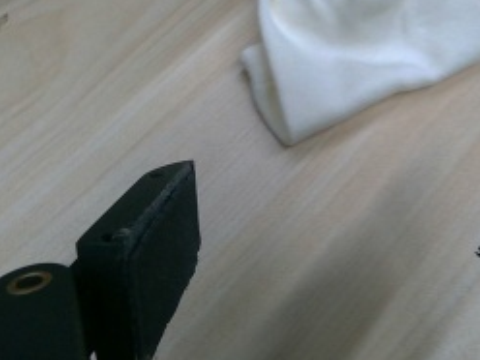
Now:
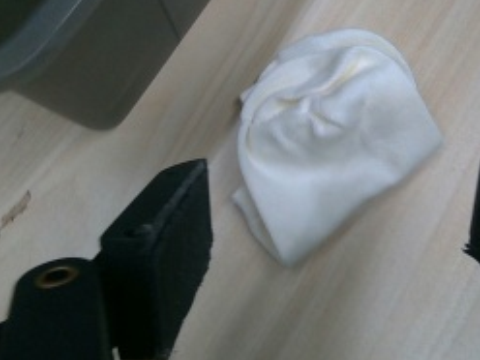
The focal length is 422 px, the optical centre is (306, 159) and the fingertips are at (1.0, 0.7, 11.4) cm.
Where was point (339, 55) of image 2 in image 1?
out of view
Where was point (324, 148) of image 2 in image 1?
[360, 19]
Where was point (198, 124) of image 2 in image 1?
out of view
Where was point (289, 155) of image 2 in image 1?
[317, 20]
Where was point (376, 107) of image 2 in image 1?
out of view
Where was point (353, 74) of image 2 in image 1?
out of view
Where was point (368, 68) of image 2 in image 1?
out of view
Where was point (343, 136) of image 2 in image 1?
[384, 7]
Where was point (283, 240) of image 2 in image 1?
[294, 113]
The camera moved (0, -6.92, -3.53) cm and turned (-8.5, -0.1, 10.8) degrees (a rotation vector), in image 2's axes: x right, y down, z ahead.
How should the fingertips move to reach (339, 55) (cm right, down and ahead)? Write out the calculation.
Match in image 1: out of view, so can't triangulate
Depth by eye ~ 17.8 cm
Right of the camera = (x - centre x) * depth / focal length = (339 - 306) * 17.8 / 422 = 1.4 cm
Down from the camera = (y - centre y) * depth / focal length = (55 - 159) * 17.8 / 422 = -4.4 cm
From the fingertips = (right, down, depth) - fingertips = (1.4, -4.4, 17.8) - (1.0, 0.7, 11.4) = (0.4, -5.1, 6.4) cm
If I closed now, would that point be between the fingertips? no
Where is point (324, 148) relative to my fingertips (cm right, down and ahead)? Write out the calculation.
Match in image 1: (360, 19)
Lens distortion: small
Without the rotation = (360, 19) rotated by (8.5, 0.1, -10.8) degrees = (329, -63)
Parallax in y = -63 - 148 = -211 px
Pixels from centre = -63 - 159 = -222 px
Depth = (focal length * move down - pixels from centre * move ahead) / parallax = (422 * (-6.92) - (-222) * (-3.53)) / (-211) = (-2920.24 - 783.66) / (-211) = -3703.9 / (-211) = 17.6 cm
Right of the camera = (x - centre x) * depth / focal length = (324 - 306) * 17.6 / 422 = 0.8 cm
Down from the camera = (y - centre y) * depth / focal length = (148 - 159) * 17.6 / 422 = -0.5 cm
From the fingertips = (right, down, depth) - fingertips = (0.8, -0.5, 17.6) - (1.0, 0.7, 11.4) = (-0.2, -1.2, 6.2) cm
If I closed now, would that point be between the fingertips? no
